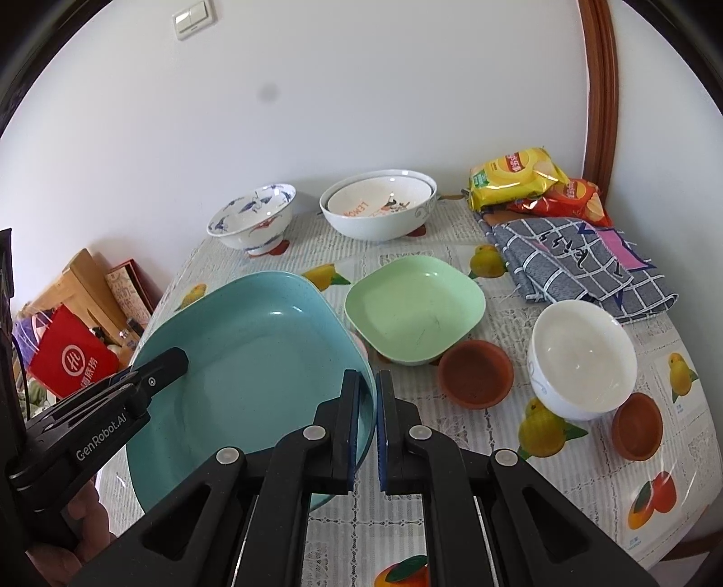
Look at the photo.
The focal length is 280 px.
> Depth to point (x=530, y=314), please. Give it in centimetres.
29.2 centimetres
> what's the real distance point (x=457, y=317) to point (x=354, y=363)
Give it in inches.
8.7 inches
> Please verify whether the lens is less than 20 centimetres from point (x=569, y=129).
no
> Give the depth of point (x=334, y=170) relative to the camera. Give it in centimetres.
51.2 centimetres
